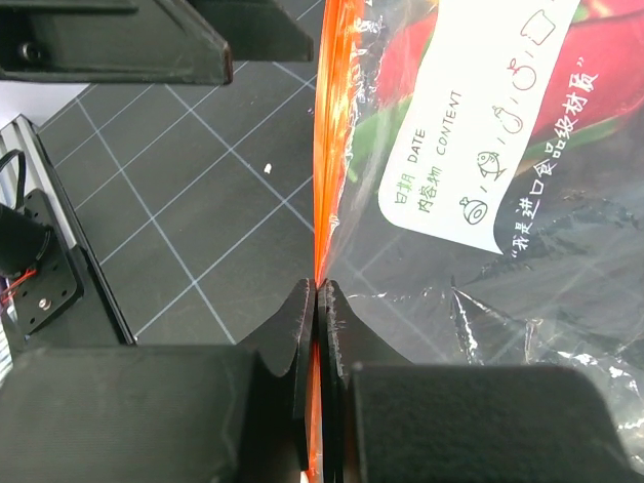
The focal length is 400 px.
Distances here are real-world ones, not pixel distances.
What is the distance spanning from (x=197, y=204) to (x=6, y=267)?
0.671 feet

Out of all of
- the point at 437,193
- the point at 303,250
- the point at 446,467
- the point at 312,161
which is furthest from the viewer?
the point at 312,161

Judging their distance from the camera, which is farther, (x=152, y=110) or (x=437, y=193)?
(x=152, y=110)

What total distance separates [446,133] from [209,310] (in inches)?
10.08

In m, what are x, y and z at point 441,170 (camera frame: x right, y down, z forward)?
(0.046, -0.028, 0.156)

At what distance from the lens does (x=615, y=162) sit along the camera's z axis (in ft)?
0.57

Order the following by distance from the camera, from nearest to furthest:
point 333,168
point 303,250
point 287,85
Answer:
point 333,168 < point 303,250 < point 287,85

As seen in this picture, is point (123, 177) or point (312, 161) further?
point (123, 177)

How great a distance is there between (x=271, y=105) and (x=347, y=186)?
331mm

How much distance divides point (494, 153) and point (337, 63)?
7.2 cm

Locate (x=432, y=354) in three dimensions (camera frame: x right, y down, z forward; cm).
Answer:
(7.1, 7.2, 25.7)

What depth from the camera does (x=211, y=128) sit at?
45.1cm

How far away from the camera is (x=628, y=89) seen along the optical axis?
15.8 cm

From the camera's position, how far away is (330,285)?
0.13 meters

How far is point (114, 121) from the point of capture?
20.73 inches

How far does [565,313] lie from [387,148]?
0.17 m

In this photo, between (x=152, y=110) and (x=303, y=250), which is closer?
(x=303, y=250)

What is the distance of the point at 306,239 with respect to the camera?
1.112ft

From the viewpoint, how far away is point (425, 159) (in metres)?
0.15

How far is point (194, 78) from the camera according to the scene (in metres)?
0.14

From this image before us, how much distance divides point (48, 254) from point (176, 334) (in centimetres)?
20.0

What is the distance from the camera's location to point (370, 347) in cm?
8.6

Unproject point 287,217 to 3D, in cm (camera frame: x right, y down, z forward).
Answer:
(-3.0, -2.1, 35.6)
